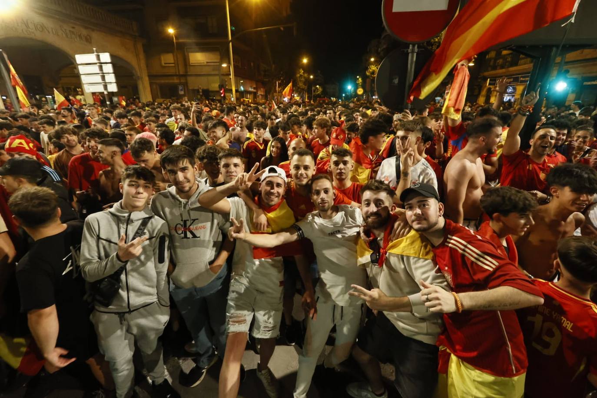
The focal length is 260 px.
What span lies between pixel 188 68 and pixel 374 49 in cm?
3063

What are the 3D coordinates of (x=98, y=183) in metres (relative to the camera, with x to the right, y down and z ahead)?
(-3.50, -0.27, 4.54)

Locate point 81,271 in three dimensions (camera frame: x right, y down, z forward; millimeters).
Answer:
(-2063, 686, 2457)

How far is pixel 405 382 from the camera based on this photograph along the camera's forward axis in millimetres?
2467

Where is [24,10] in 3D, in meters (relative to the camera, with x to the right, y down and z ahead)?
(-19.10, -13.17, 18.05)

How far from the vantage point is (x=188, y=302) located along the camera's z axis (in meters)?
3.01

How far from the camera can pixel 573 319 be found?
1.80m

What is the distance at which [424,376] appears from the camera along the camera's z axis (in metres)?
2.35

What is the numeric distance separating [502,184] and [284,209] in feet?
13.0

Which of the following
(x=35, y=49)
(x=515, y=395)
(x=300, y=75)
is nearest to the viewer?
(x=515, y=395)

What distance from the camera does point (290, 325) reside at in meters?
3.79

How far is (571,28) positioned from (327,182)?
677 cm

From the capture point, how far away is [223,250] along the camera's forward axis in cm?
308

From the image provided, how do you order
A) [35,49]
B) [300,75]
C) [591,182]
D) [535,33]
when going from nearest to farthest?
1. [591,182]
2. [535,33]
3. [35,49]
4. [300,75]

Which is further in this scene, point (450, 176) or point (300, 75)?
point (300, 75)

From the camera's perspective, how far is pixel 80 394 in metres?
2.92

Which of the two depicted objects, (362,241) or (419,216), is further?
(362,241)

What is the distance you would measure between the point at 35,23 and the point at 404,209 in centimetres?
2895

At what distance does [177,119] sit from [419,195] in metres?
10.2

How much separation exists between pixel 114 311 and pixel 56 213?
1.07m

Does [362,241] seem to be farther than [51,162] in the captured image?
No

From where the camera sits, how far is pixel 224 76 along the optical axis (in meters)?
38.0

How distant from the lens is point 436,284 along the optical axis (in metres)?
2.06
